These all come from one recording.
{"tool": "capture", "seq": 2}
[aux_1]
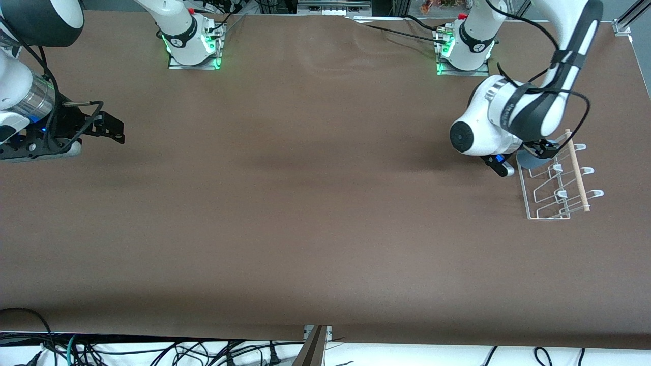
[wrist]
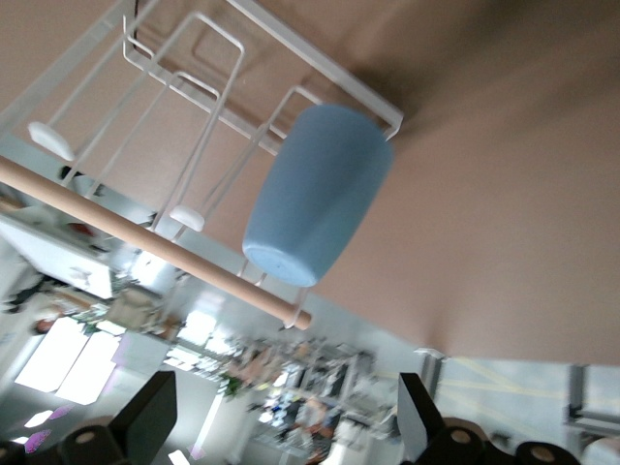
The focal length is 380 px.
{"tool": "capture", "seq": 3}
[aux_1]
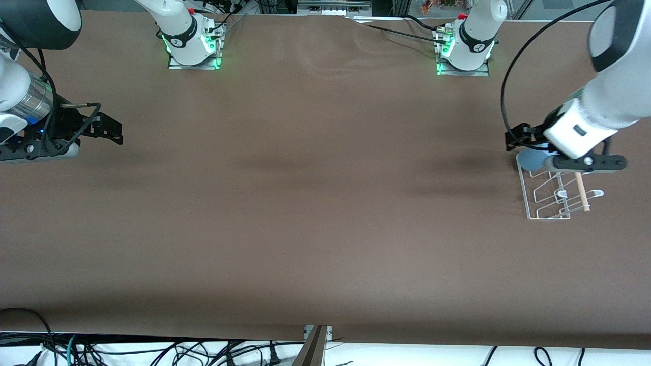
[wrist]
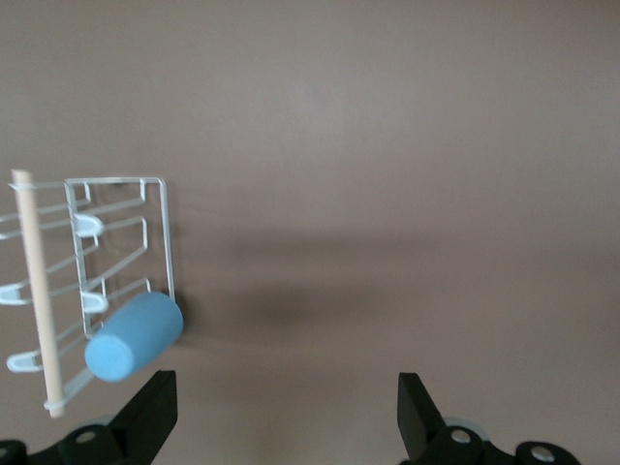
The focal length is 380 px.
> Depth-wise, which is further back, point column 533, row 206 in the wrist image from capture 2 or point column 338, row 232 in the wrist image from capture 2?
point column 533, row 206 in the wrist image from capture 2
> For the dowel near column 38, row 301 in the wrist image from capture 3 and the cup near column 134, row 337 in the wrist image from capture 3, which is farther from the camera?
cup
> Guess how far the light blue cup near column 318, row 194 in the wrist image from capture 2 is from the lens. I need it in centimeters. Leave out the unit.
22.7
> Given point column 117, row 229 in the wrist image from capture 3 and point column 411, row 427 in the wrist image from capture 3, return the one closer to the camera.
point column 411, row 427 in the wrist image from capture 3
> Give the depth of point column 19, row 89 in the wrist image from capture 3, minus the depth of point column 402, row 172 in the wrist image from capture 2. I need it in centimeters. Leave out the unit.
12.9
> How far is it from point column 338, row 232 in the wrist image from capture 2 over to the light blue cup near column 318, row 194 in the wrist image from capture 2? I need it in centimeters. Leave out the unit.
2.7
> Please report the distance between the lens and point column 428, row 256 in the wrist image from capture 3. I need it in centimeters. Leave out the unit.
52.1
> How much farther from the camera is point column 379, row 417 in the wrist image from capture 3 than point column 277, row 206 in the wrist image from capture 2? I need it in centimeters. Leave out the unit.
34.3
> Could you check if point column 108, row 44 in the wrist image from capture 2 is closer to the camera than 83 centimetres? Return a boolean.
true
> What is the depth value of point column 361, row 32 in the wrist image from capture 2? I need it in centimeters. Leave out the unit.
24.6
